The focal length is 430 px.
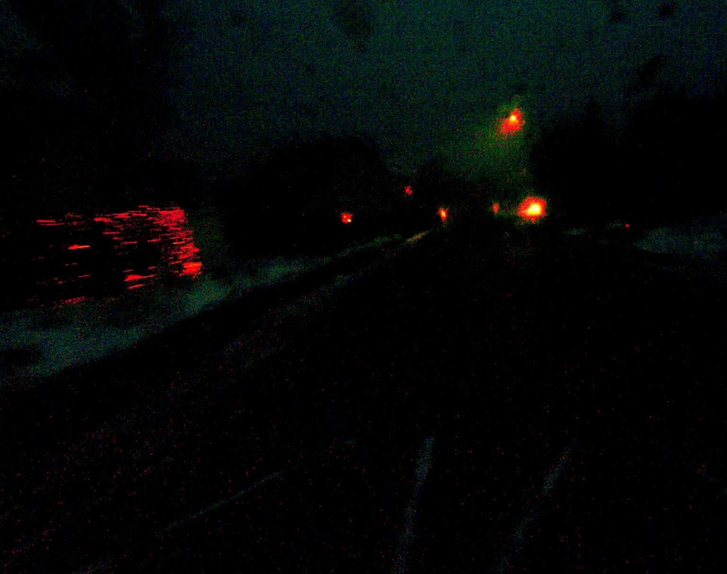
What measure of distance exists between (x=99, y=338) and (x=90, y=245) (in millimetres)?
3133

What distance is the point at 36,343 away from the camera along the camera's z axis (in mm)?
6318

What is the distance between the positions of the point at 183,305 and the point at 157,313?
0.55 metres

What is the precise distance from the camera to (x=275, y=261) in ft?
59.8

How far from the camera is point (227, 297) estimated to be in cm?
938

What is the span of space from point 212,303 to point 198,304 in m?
0.23

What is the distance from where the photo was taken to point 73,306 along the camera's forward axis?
8.89 m

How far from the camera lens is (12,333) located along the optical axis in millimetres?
6680

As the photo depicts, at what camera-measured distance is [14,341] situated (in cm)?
645

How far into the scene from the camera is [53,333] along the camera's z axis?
21.4 ft

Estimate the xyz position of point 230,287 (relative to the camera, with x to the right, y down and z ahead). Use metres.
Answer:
(-2.90, -0.06, 10.15)

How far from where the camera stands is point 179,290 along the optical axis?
8.86 m

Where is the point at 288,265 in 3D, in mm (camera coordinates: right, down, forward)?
(-2841, -888, 17072)

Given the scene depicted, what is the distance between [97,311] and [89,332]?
123cm

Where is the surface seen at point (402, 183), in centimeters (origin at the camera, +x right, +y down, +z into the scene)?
(530, -1491, 6096)

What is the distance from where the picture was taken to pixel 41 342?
6352 mm
